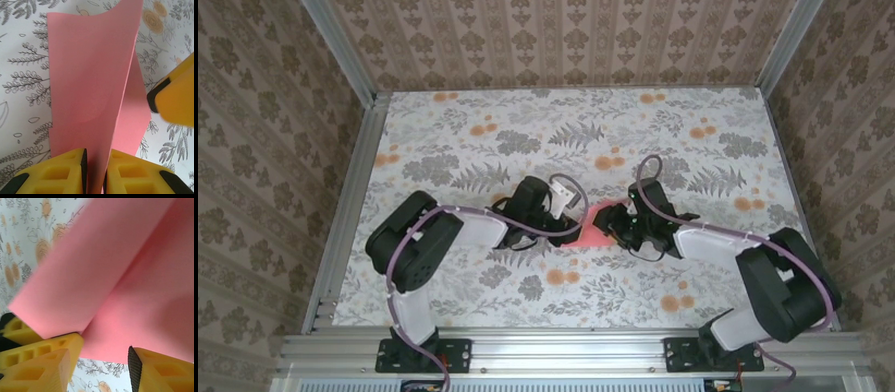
> What's the distance between the paper at column 89, row 81 and the spot at column 27, row 45?
[1] 4.1 inches
[2] 2.1 inches
2
> Given the paper at column 89, row 81 and the spot at column 165, row 112, return the one farther from the camera.
[1] the paper at column 89, row 81
[2] the spot at column 165, row 112
1
> is the spot at column 38, row 161 more distant from the lens than the spot at column 37, row 49
[1] No
[2] Yes
1
> I'm wondering how far the spot at column 38, row 116 is from the spot at column 165, row 112.
[1] 0.8 inches
[2] 3.0 inches
[3] 1.6 inches
2
> Which is nearer to us in this shot, the spot at column 38, row 116 or the spot at column 59, row 49?
[1] the spot at column 38, row 116
[2] the spot at column 59, row 49
1
